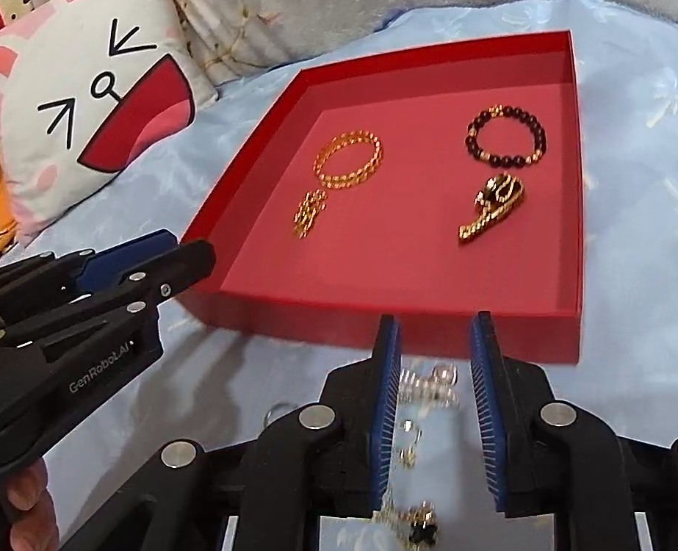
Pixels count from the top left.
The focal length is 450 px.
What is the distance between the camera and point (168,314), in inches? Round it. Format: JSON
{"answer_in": 13}

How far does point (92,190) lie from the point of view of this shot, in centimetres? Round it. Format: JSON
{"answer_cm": 57}

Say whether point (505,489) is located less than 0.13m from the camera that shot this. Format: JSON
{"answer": true}

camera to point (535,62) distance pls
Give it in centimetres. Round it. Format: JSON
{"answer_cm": 30}

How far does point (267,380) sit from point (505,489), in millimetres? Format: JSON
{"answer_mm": 205}

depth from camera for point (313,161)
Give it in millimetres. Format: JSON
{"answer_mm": 373}

